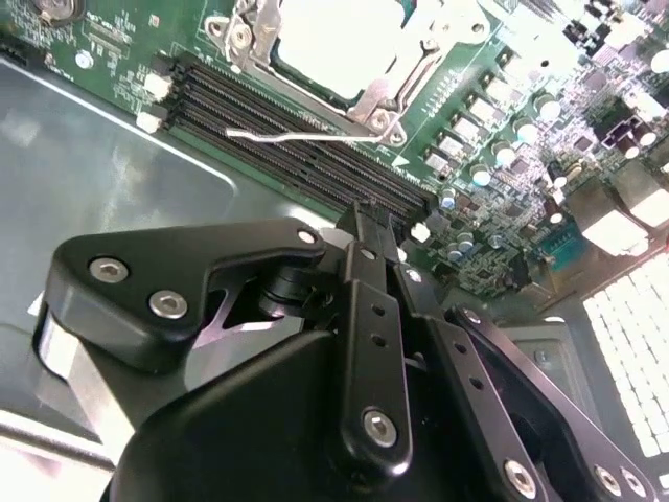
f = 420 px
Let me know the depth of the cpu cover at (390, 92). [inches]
7.1 in.
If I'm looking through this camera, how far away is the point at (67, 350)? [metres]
0.073 m.
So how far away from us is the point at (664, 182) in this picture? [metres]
0.173 m.
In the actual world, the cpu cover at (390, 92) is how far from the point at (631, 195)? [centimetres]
11.5 cm.
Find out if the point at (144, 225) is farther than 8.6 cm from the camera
Yes.
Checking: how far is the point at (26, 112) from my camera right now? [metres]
0.184 m.
